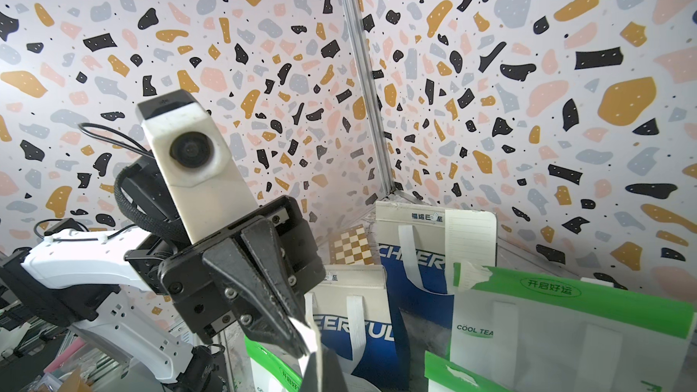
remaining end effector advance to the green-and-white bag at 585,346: 13 centimeters
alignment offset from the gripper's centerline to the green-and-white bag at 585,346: right by 28 centimeters, then down by 15 centimeters
